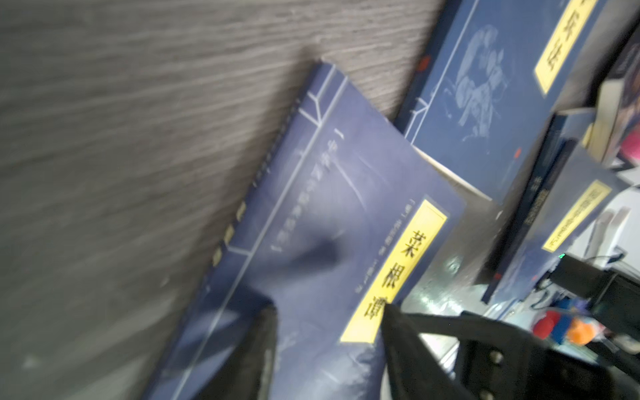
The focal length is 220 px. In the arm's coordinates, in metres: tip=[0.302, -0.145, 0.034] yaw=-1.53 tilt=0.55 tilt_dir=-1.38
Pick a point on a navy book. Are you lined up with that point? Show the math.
Navy book: at (578, 188)
Where the gripper would land: (312, 297)
Offset right in the picture ≈ 0.335 m
Offset up in the picture ≈ -0.011 m, after correcting for the viewing angle (in raw pixels, the point is above the landing spot)
Picture right, in the arm's axes = (cos(yaw), sin(yaw)) = (cos(-1.53), sin(-1.53)) = (0.041, -0.999)
Picture up, in the arm's axes = (-sin(yaw), cos(yaw)) = (0.999, 0.041)
Move = offset right × picture right + offset up × picture up = 0.335 × (0.041, -0.999) + (-0.011) × (0.999, 0.041) = (0.003, -0.335) m
Target = tip + move = (0.302, -0.145) + (0.003, -0.335) = (0.305, -0.480) m
Distance to move = √(0.003² + (-0.335)²) = 0.335 m
Lined up (within 0.02 m)? 0.335 ≥ 0.02, so no
